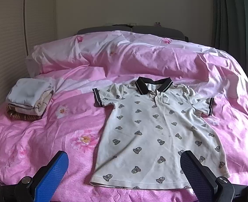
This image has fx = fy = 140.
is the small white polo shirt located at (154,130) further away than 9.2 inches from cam Yes.
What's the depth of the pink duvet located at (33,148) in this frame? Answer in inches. Roughly 13.6 inches.
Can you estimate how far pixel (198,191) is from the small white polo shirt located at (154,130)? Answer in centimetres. Roughly 31.2 centimetres.
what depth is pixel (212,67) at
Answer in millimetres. Roughly 579 millimetres.
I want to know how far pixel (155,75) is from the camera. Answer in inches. Roughly 27.0 inches.
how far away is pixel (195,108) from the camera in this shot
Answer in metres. Roughly 0.491 metres.
